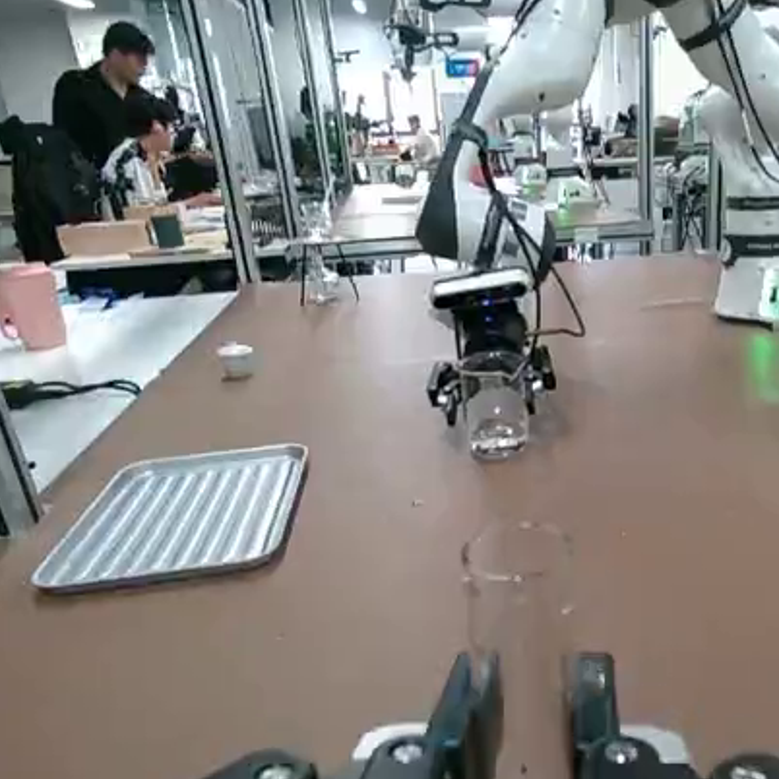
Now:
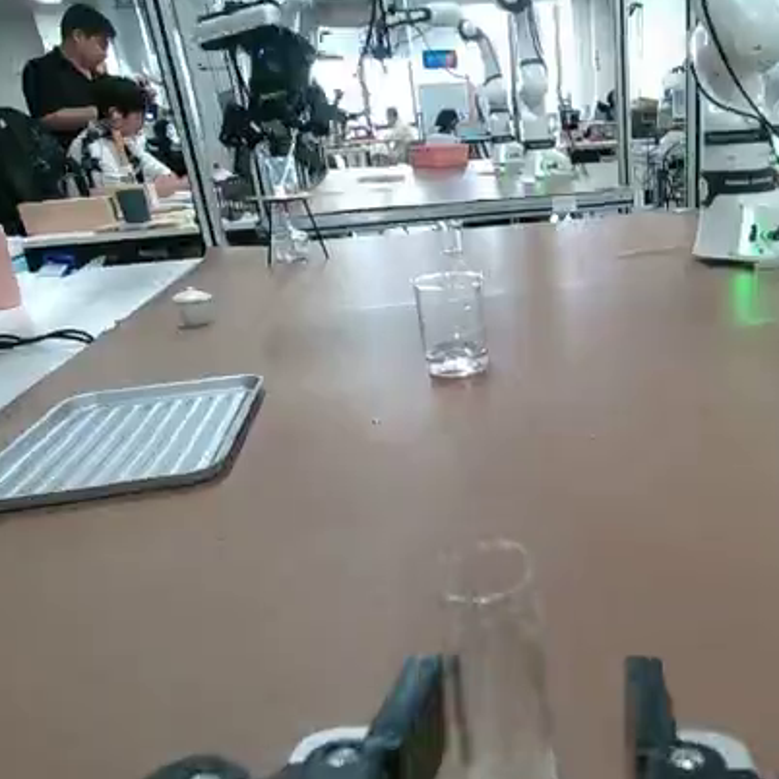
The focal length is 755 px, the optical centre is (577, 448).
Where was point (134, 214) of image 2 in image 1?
[168, 238]
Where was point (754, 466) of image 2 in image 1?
[774, 569]
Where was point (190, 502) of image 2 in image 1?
[249, 589]
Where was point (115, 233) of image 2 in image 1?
[149, 257]
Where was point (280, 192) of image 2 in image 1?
[314, 236]
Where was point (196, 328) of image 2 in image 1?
[238, 381]
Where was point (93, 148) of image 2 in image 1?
[127, 168]
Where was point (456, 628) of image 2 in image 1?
moved
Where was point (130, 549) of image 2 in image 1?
[199, 641]
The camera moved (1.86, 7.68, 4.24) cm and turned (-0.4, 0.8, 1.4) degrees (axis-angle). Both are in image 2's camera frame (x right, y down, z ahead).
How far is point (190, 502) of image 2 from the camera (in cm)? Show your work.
Match in image 1: (249, 589)
Lens distortion: small
With the camera's turn undone = (249, 589) rotated by (0.4, -0.8, -1.4) degrees = (240, 593)
Parallax in y = 593 - 502 = 91 px
Pixels from centre = 593 - 448 = 145 px
Depth = (focal length * move down - pixels from centre * move ahead) / parallax = (755 * 7.68 - 145 * 4.24) / 91 = (5798.4 - 614.8) / 91 = 5183.6 / 91 = 57.0 cm
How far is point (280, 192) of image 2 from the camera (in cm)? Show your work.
Match in image 1: (314, 236)
Lens distortion: small
With the camera's turn undone = (314, 236) rotated by (0.4, -0.8, -1.4) degrees = (296, 236)
Parallax in y = 236 - 192 = 44 px
Pixels from centre = 236 - 448 = -212 px
Depth = (focal length * move down - pixels from centre * move ahead) / parallax = (755 * 7.68 - (-212) * 4.24) / 44 = (5798.4 - (-898.88)) / 44 = 6697.28 / 44 = 152.2 cm
